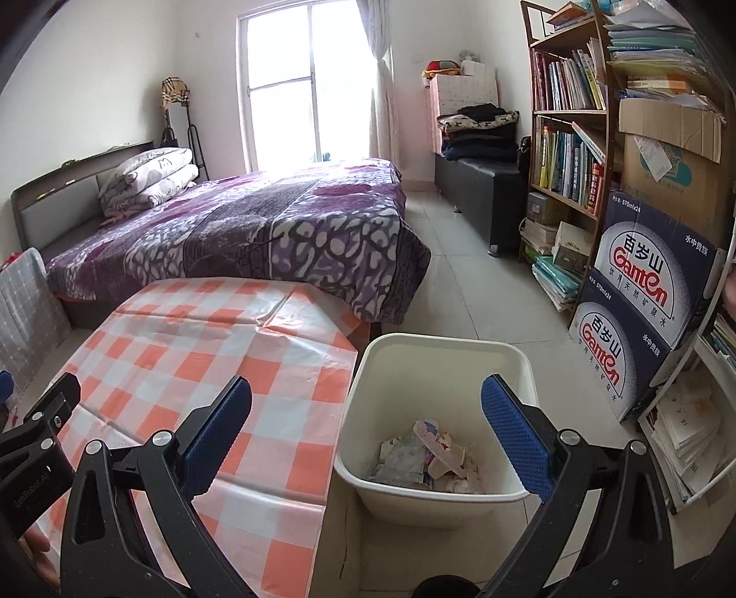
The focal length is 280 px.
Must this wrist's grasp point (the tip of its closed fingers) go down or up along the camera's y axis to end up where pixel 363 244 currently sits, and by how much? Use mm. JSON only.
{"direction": "up", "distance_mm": 151}

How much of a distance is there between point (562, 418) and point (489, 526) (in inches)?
12.39

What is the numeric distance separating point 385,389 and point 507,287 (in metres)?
0.789

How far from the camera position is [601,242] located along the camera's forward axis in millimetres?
567

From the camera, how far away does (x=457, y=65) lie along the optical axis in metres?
1.443

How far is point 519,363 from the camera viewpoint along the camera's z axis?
0.343 m

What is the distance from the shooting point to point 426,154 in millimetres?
2282

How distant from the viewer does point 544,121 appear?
772 mm

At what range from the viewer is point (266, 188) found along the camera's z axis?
1.000 metres

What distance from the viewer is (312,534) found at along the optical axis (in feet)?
0.590

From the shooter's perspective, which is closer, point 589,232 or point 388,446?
point 388,446

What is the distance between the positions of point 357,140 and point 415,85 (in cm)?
76.0

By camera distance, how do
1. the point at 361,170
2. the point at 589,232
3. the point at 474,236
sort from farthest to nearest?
the point at 474,236, the point at 361,170, the point at 589,232

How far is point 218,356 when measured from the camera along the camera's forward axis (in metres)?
0.374

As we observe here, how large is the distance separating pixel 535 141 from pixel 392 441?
1.153 m

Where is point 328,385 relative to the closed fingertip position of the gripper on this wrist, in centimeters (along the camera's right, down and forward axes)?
(-4.9, 6.6, 20.2)

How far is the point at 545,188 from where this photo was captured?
880mm

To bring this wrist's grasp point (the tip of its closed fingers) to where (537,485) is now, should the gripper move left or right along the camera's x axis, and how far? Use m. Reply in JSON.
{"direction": "right", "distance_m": 0.047}

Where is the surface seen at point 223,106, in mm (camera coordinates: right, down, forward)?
(-1429, -1911, 2041)

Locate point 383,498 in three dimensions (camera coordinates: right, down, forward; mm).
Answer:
(16, 210, 248)

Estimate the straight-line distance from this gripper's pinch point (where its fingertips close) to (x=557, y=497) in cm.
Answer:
9.8

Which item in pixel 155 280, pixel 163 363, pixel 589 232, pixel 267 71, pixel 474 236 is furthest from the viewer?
pixel 267 71

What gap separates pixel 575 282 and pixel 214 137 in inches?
122.05

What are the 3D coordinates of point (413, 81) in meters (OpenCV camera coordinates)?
(0.391, -1.901, 1.901)

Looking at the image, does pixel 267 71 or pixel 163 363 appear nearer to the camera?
pixel 163 363

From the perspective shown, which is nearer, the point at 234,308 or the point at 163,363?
the point at 163,363

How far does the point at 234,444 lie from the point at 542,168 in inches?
48.27
